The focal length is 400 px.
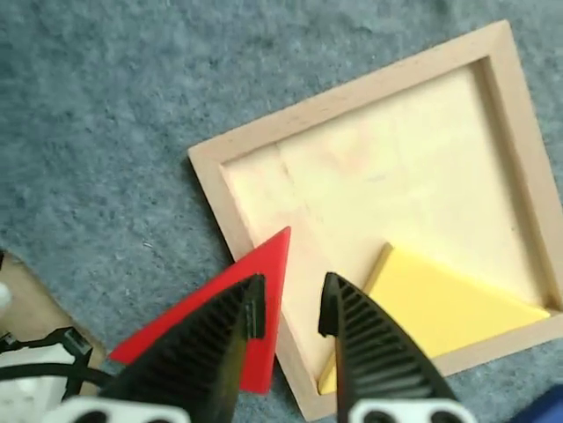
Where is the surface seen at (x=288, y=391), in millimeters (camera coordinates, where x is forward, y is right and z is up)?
(172, -2, -77)

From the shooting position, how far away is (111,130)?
6.08 inches

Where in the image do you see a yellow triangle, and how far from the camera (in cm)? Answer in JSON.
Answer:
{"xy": [440, 304], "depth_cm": 15.2}

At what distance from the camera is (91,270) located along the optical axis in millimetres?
164

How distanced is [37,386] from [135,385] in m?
0.11

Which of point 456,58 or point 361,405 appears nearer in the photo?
point 361,405

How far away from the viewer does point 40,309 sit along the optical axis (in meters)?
0.17

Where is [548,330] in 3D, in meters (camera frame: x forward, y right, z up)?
(0.154, 0.099, -0.046)

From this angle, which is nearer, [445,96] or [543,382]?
[445,96]

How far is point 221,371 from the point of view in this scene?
0.277 ft

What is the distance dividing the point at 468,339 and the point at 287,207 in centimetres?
8.7

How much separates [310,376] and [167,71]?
131 millimetres

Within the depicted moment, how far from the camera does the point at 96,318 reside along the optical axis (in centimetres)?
16.7

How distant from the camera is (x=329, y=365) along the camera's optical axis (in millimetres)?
162

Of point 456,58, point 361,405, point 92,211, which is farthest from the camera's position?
point 92,211

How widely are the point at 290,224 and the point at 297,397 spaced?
0.232ft

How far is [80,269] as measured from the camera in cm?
16.4

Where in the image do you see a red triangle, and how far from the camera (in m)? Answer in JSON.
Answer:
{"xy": [264, 259], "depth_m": 0.149}

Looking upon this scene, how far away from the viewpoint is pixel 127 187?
0.16 metres
